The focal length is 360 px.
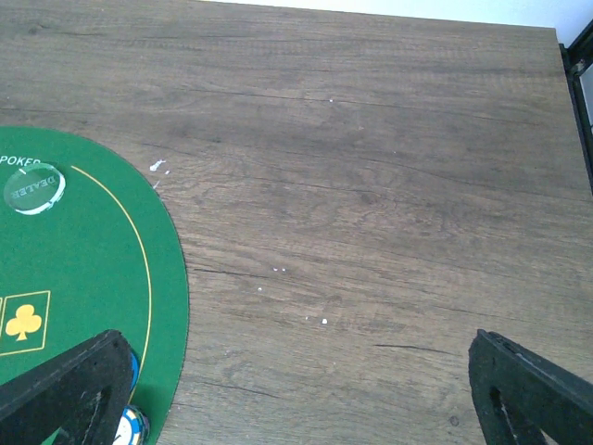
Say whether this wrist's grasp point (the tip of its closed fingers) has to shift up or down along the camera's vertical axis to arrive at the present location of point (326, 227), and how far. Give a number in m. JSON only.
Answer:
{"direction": "up", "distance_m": 0.029}

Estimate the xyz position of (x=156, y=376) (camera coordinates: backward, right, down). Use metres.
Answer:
(-0.326, -0.126, 0.140)

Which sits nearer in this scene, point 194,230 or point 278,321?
point 278,321

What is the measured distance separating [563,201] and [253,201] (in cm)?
34.4

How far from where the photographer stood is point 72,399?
72 millimetres

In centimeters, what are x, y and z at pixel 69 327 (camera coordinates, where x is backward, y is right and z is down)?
(-34.3, -21.5, 10.1)

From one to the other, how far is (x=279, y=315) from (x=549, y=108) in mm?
421

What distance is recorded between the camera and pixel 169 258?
14.57 inches

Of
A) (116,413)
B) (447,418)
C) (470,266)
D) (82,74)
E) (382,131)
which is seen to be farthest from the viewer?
(82,74)

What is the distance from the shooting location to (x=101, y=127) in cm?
43.8

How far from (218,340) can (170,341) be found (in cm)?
4.5

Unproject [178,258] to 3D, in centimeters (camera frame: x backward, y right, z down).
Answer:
(-37.0, -11.9, 3.7)

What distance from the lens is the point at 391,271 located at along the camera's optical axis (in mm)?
366

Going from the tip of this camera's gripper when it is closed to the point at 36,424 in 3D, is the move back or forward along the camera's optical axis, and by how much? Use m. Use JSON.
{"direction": "back", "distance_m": 0.032}

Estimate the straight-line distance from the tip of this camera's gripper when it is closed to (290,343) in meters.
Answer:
0.257

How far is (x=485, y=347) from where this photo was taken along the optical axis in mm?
86

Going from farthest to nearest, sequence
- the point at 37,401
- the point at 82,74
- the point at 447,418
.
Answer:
the point at 82,74 → the point at 447,418 → the point at 37,401

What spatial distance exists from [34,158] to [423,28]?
0.533 meters

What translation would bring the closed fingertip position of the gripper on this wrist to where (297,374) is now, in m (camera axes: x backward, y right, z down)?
(-0.233, 0.001, 0.104)

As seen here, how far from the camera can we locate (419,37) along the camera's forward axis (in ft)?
1.635

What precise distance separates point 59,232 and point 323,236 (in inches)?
11.05

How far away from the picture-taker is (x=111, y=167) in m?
0.413

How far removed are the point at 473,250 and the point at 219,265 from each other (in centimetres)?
26.4

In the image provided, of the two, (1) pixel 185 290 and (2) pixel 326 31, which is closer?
(1) pixel 185 290

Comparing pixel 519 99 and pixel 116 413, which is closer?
pixel 116 413

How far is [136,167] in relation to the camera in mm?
416

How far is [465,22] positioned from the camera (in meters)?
0.510
